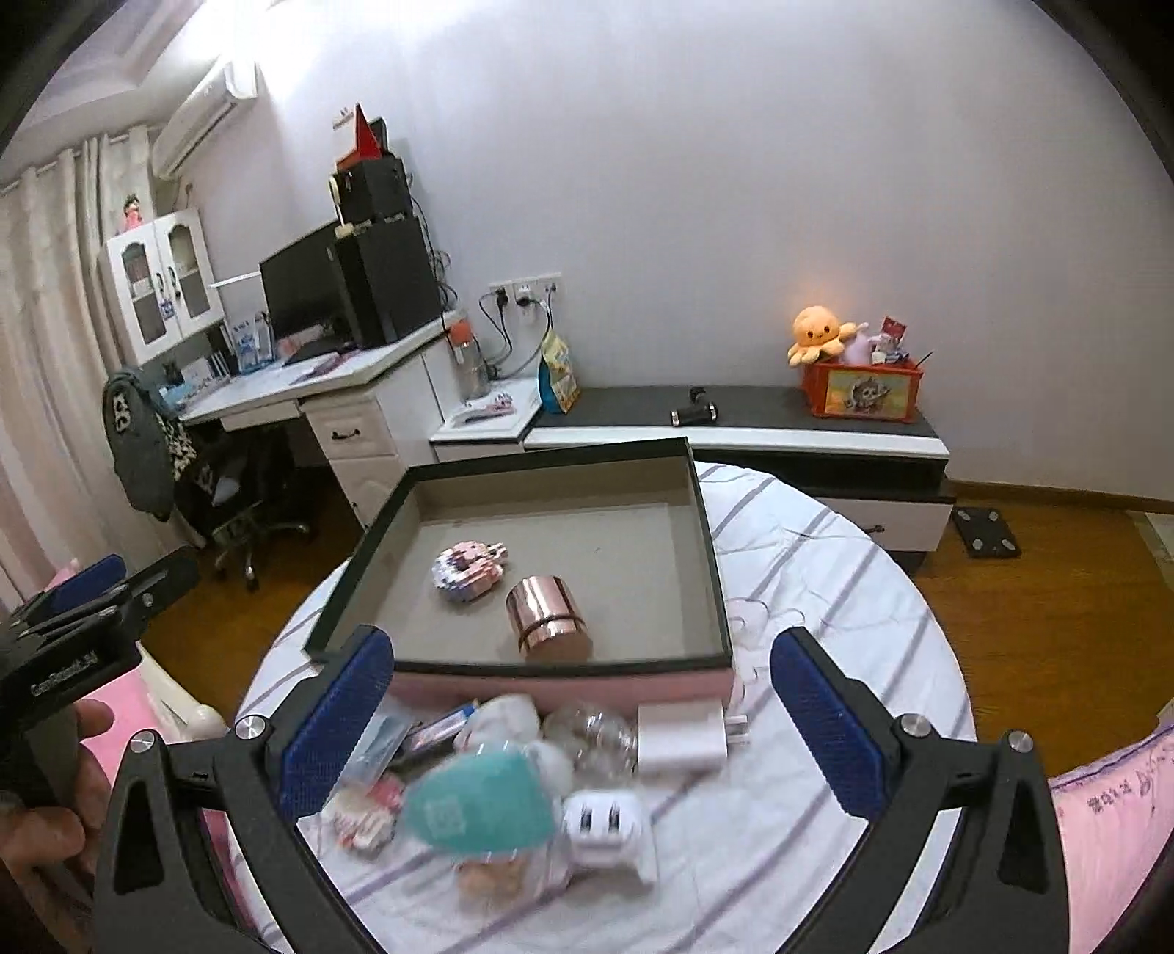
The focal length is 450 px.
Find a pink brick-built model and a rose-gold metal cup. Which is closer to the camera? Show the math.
Pink brick-built model: at (470, 569), depth ≈ 34.6 cm
Rose-gold metal cup: at (547, 613), depth ≈ 27.7 cm
Depths: 27.7 < 34.6
Answer: rose-gold metal cup
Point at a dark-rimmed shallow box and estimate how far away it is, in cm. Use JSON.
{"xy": [702, 544], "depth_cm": 30.8}
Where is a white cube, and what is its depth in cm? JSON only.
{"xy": [606, 823], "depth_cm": 16.2}
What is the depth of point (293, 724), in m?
0.065
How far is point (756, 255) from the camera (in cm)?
107.4
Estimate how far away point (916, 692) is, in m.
0.211
